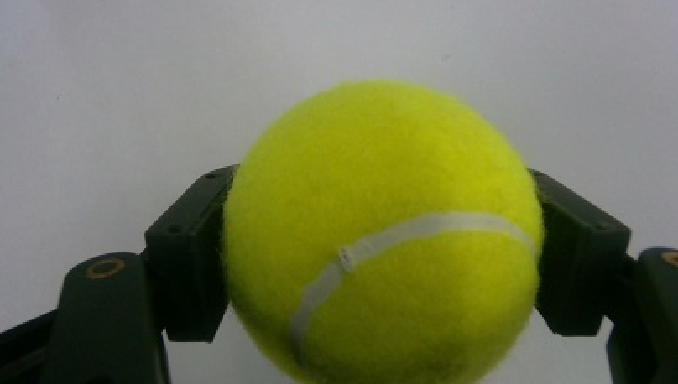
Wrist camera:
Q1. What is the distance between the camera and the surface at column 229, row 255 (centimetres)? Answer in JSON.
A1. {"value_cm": 7.4}

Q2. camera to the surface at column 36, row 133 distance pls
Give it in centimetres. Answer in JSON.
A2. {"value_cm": 17.5}

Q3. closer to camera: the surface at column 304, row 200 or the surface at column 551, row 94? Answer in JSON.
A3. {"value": "surface at column 304, row 200"}

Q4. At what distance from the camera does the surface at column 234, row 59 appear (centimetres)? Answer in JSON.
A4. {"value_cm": 17.5}

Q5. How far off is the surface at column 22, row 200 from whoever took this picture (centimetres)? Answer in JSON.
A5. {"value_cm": 17.2}

